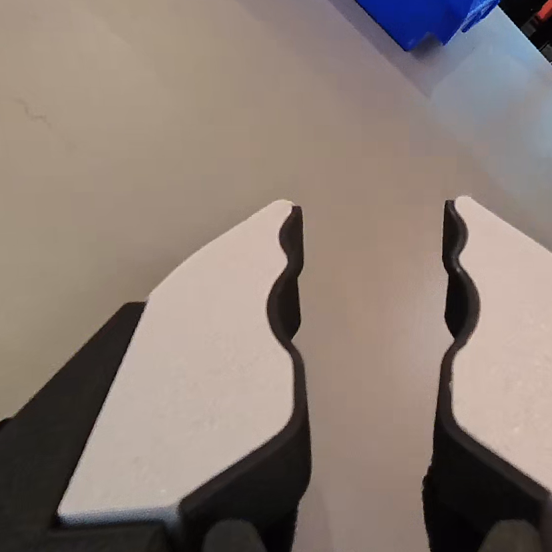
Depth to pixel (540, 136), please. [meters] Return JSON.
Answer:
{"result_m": 0.463}
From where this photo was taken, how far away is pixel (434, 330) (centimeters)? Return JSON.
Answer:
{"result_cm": 25.1}
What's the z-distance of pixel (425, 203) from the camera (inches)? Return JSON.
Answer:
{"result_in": 12.0}
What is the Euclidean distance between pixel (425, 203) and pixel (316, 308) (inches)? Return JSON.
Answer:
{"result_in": 4.8}
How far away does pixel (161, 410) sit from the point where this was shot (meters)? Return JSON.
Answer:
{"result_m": 0.079}
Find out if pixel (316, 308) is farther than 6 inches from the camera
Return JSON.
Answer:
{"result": true}
